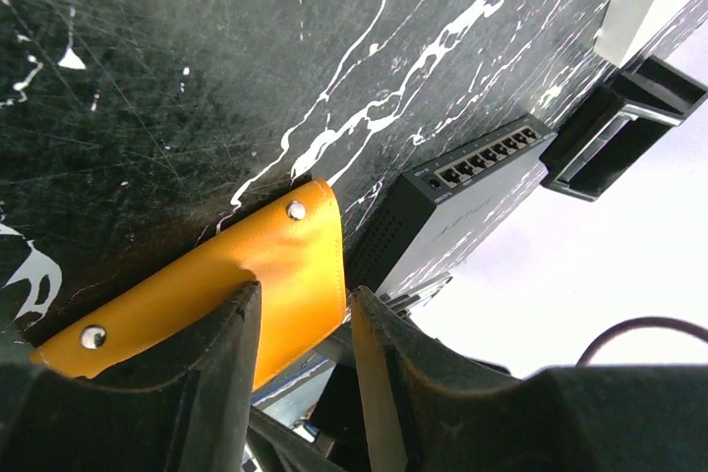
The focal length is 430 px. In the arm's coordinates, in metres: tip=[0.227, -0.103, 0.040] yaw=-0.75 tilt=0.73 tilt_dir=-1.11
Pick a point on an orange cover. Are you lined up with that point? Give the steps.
Orange cover: at (281, 251)
Spot straight below the gripper: (286, 271)
Gap right in the picture ≈ 0.002 m
Gap up in the picture ≈ 0.008 m
Picture right, in the arm's axes = (cos(yaw), sin(yaw)) = (cos(-0.75), sin(-0.75)) = (0.732, -0.682)
Picture up, in the arm's axes = (-sin(yaw), cos(yaw)) = (0.682, 0.732)
Move = gap right × picture right + gap up × picture up = 0.002 × (0.732, -0.682) + 0.008 × (0.682, 0.732) = (0.007, 0.004) m
Goal = tip + move = (0.227, -0.103) + (0.007, 0.004) = (0.234, -0.099) m
Length of the move = √(0.007² + 0.004²) = 0.008 m
Lined up (within 0.02 m)? 0.008 < 0.02, so yes
